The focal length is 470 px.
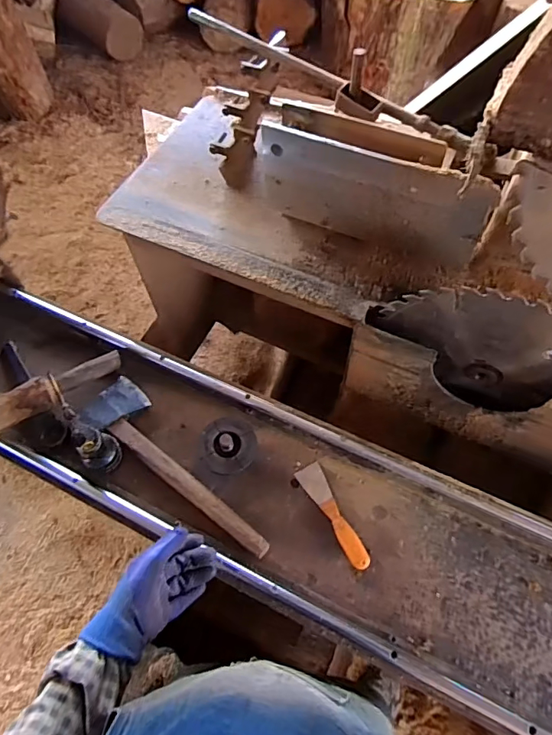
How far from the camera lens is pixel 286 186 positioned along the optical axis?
90.6 centimetres

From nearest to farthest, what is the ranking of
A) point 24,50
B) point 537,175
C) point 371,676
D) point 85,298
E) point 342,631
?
1. point 537,175
2. point 342,631
3. point 371,676
4. point 85,298
5. point 24,50

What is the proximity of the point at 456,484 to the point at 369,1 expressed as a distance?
2.128 metres

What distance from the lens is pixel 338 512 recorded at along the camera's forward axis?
0.830m

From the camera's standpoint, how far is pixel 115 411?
0.923 m

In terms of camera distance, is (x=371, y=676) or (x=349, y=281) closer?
(x=349, y=281)

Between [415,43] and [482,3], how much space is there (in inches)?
12.59

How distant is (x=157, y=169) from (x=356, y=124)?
483 mm

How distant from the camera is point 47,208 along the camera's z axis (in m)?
2.068

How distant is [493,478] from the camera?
1.119 m

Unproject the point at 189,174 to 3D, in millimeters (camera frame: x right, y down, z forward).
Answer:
(-196, -436, 1063)

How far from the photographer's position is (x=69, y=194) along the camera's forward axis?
7.045ft

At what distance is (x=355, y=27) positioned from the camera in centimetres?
213.0

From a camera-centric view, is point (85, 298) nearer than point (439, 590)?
No

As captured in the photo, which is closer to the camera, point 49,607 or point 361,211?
point 361,211

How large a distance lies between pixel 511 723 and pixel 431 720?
2.285 ft

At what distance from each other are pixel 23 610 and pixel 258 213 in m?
1.275

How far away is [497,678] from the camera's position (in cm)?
69.5

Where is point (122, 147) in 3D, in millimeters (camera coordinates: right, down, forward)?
(-767, -1100, 2356)

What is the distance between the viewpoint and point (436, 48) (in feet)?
7.469

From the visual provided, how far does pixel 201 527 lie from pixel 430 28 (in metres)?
2.445

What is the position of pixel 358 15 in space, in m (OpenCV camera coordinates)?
(0.359, -1.537, 2.056)

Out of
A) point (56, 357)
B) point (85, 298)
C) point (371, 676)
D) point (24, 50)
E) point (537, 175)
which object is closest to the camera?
point (537, 175)
